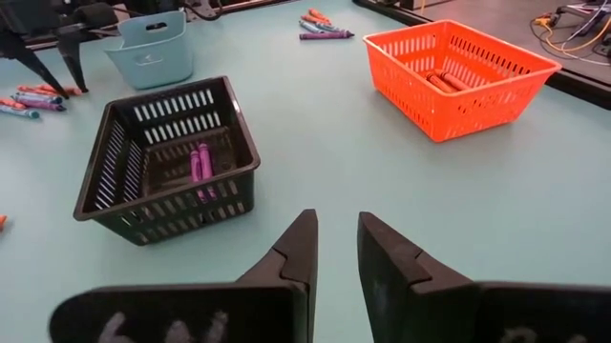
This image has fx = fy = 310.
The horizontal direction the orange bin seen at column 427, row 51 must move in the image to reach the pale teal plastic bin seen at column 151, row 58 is left.
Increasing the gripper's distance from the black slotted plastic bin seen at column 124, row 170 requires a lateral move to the right.
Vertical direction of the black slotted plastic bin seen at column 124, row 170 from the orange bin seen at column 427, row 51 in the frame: down
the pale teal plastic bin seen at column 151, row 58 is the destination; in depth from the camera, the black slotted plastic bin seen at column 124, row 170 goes farther
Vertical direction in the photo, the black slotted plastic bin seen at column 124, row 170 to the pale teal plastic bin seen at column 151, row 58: up.
